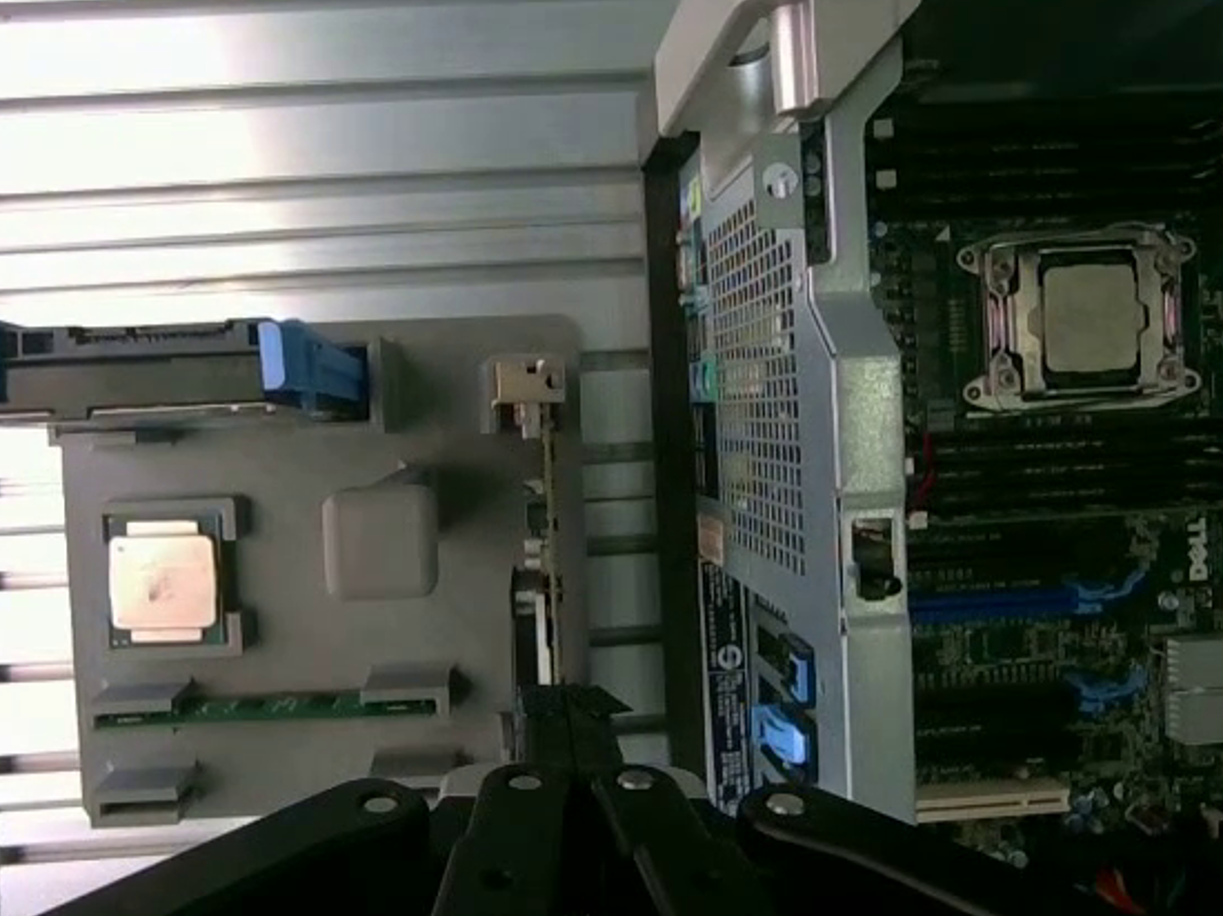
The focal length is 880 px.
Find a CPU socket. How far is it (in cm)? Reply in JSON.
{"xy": [1084, 310], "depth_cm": 35.4}
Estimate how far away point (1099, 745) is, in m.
0.367
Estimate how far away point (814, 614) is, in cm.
23.0
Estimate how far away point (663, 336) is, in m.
0.360
